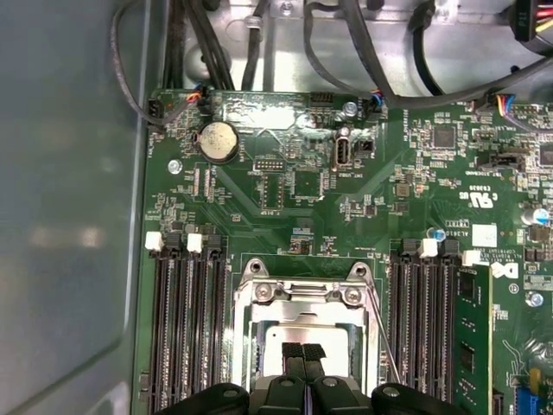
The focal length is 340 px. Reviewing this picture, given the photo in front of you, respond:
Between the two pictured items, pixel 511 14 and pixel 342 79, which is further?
pixel 342 79

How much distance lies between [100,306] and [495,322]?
19.8 cm

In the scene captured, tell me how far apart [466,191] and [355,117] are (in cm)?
7.2

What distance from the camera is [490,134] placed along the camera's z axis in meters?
0.186

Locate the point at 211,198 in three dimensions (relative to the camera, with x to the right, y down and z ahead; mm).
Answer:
(-35, -7, 186)

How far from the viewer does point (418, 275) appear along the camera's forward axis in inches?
7.01

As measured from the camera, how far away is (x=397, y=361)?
177 millimetres

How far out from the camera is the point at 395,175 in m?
0.185

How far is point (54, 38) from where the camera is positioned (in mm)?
114

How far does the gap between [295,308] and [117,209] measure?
0.101m

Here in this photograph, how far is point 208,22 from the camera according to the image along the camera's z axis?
0.198m

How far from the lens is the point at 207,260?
0.179 m

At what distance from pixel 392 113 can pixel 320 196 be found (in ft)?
0.200

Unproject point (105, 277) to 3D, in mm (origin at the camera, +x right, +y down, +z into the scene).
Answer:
(-78, 30, 155)

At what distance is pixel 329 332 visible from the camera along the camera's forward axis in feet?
0.564

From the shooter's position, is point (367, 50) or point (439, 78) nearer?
point (367, 50)

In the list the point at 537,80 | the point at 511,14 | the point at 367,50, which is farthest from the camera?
the point at 537,80

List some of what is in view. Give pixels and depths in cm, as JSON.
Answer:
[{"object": "cpu cover", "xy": [299, 298], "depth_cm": 17.5}, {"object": "green module", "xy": [473, 345], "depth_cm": 15.7}, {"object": "motherboard", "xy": [286, 181], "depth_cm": 18.6}]
